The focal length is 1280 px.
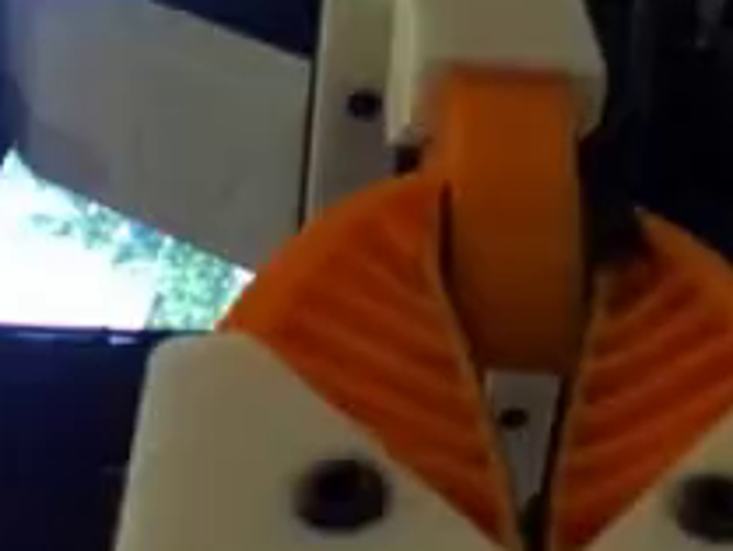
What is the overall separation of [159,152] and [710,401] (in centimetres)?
20.5

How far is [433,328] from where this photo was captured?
16.7 cm

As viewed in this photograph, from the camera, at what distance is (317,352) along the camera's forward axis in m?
0.16

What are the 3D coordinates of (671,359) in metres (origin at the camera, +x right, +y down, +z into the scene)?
(0.039, 0.011, 0.160)

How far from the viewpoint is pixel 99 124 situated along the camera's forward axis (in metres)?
0.34

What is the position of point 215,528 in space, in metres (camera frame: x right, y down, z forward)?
(-0.015, 0.025, 0.134)

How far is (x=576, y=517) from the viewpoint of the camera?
5.68 inches

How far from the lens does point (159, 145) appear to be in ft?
1.08

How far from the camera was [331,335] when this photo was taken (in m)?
0.16

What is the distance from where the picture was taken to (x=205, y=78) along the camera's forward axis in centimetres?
31.6

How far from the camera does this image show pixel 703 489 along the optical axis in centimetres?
13.9

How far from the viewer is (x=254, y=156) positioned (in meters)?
0.32

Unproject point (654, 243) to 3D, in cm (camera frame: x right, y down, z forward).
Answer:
(4.0, -0.4, 17.4)
